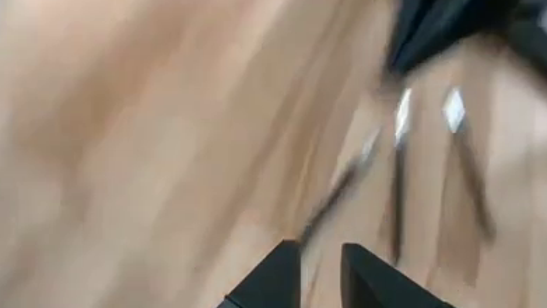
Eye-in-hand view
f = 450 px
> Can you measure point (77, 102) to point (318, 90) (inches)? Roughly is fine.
7 in
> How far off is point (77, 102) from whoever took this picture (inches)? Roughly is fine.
10 in
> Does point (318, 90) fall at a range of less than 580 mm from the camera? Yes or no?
Yes
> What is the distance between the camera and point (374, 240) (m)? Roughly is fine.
0.30 m
